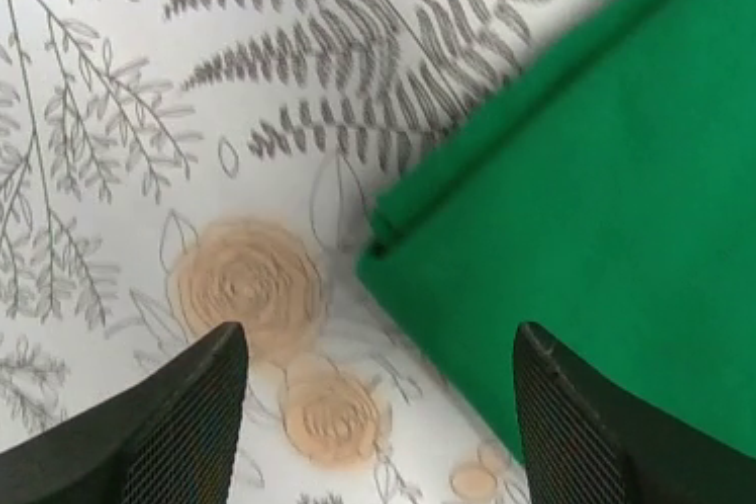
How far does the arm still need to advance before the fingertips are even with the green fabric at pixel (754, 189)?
About 4.0cm, forward only.
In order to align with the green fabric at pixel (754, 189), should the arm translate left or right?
Right for the green fabric at pixel (754, 189).
